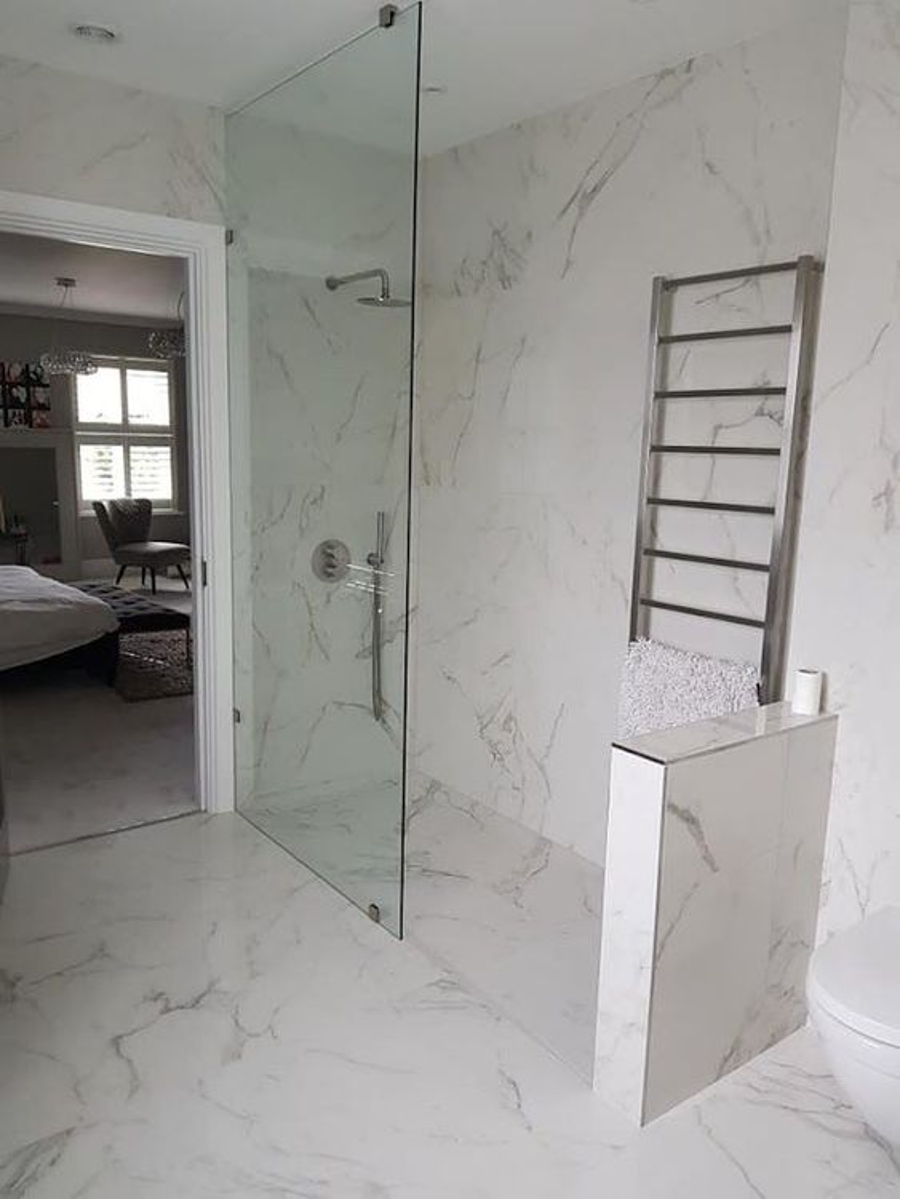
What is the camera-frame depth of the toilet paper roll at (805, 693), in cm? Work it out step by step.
Opposite edges: (809, 669), (805, 716)
Physical size parallel to the image plane ≈ 11.8 cm
Size in the image = √((809 − 805)² + (716 − 669)²) = 47 px
Focal length ≈ 930 px
Depth = focal length × physical size / size in the image = 930 × 11.8 / 47 = 233.5 cm
